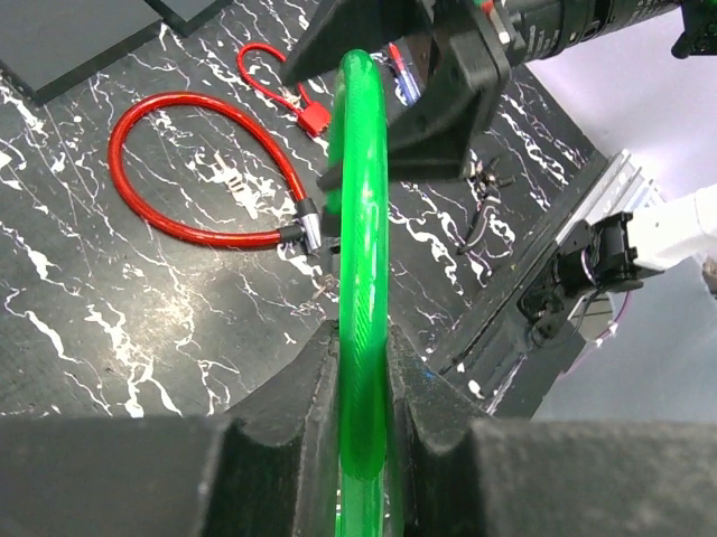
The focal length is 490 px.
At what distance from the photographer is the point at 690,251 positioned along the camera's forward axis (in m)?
0.509

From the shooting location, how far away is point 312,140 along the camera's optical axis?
59.5cm

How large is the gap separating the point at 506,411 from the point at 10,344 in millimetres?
528

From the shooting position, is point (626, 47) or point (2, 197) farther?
point (626, 47)

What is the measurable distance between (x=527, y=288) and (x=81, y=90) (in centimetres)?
58.5

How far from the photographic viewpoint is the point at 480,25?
0.188m

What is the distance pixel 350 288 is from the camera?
0.127m

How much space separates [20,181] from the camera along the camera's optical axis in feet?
1.522

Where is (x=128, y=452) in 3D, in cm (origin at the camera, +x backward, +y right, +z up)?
(-3.2, -1.5, -1.2)

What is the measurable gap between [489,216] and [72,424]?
67.1 cm

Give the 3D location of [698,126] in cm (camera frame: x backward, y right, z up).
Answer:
(-71.6, 51.5, 21.5)

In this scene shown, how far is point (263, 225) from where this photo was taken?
0.543 meters

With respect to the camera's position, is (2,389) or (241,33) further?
(241,33)

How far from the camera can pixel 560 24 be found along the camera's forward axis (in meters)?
0.225

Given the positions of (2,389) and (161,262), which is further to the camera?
(161,262)

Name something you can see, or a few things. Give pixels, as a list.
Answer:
- green cable [361,224]

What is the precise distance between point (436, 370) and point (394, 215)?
0.651 ft

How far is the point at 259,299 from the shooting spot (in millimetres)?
518
